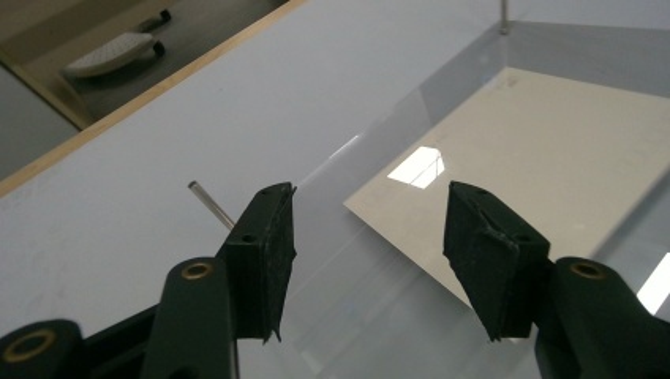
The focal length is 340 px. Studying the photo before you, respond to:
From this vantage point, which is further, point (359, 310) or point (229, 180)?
point (229, 180)

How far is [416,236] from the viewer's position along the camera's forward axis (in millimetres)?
228

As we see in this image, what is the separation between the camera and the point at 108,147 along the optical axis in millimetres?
353

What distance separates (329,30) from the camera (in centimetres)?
38.7

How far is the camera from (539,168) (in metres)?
0.24

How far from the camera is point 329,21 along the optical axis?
39.8 cm

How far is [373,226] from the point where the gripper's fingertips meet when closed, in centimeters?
12.8

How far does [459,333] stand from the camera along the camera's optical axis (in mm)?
190

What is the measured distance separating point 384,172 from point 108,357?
0.22 metres

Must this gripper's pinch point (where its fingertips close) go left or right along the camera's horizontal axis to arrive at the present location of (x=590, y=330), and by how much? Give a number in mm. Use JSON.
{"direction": "right", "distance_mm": 30}

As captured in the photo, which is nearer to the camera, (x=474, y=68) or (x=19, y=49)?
(x=474, y=68)

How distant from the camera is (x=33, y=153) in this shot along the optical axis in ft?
3.79

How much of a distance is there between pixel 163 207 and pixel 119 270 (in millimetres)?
59

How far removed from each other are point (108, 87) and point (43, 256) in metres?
1.61

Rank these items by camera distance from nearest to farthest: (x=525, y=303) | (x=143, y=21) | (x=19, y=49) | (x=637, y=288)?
(x=525, y=303), (x=637, y=288), (x=19, y=49), (x=143, y=21)

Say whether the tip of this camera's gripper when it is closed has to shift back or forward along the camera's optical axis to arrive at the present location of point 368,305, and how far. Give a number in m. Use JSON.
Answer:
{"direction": "forward", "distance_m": 0.096}

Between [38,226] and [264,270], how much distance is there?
13.78 inches

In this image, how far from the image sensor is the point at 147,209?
11.56 inches

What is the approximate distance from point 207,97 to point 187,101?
0.02m

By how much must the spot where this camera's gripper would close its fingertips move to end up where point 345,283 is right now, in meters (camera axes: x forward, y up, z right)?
(0.108, -0.053, -0.003)

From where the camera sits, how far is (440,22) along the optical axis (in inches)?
13.90

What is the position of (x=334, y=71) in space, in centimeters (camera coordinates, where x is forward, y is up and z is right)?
(34.4, 11.8, -0.1)

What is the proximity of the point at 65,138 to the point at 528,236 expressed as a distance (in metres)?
1.52

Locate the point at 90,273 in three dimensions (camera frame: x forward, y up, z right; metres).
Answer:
(0.269, -0.067, -0.193)

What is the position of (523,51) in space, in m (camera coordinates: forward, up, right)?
(0.304, 0.124, 0.168)

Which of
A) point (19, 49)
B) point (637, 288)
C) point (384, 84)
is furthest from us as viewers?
point (19, 49)

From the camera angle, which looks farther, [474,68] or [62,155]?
[62,155]
